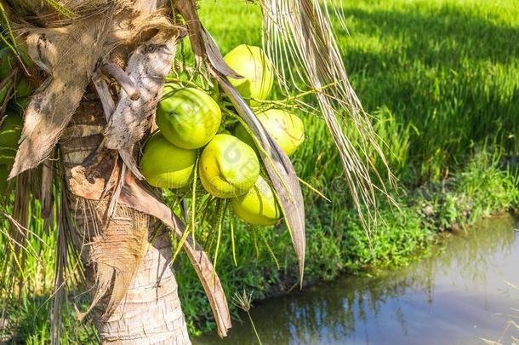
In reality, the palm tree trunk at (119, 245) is 0.25 m wide.
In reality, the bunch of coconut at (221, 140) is 0.41 m wide.
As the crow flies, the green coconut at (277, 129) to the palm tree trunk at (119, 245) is 0.55 m.
